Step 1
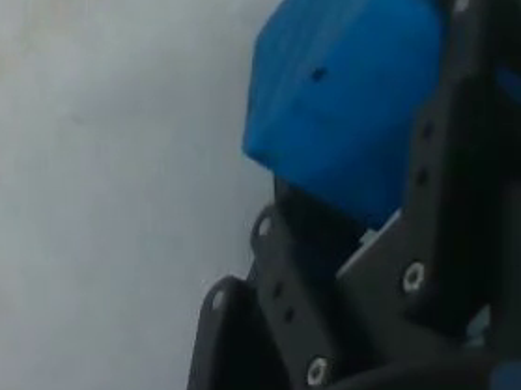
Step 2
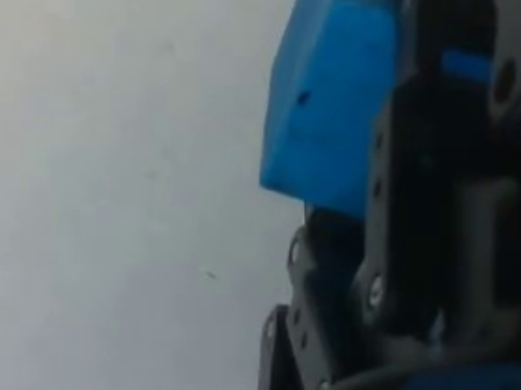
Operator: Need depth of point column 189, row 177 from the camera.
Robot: 53.6 centimeters.
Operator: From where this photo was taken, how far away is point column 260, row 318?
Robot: 59.0 centimeters.
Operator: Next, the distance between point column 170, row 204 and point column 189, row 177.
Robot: 2.0 centimeters.
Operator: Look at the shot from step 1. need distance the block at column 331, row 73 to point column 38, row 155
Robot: 10.5 centimeters.
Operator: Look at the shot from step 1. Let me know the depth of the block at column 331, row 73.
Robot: 22.2 centimeters.
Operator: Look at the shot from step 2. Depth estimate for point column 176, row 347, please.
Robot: 61.2 centimeters.
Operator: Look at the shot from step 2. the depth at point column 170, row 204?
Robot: 54.8 centimeters.
